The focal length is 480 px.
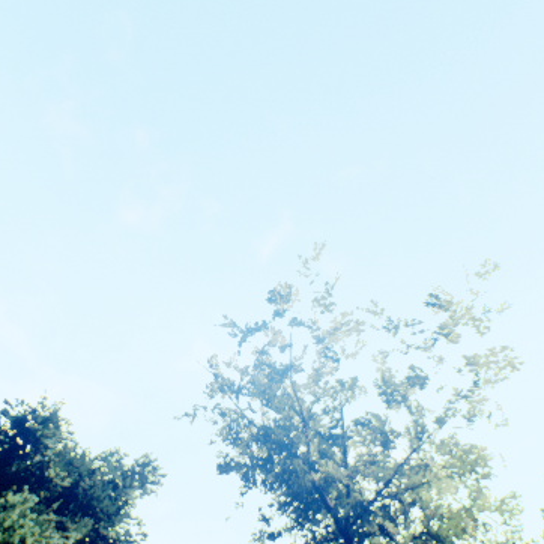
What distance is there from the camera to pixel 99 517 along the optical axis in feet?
148

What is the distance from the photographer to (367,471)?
18.3m

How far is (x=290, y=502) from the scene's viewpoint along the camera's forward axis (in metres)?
21.6

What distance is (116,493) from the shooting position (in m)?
42.5

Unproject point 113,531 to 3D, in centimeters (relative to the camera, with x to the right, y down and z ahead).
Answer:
(-1446, 2392, 3998)

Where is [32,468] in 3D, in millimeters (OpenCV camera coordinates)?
(-22782, 18972, 42155)

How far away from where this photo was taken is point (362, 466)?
18789mm

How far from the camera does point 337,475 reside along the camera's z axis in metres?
18.1

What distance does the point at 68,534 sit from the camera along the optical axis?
3626 cm

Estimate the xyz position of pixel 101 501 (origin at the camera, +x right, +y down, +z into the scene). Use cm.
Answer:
(-1599, 2180, 4145)

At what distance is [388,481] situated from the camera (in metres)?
18.3

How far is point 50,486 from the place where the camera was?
40579mm
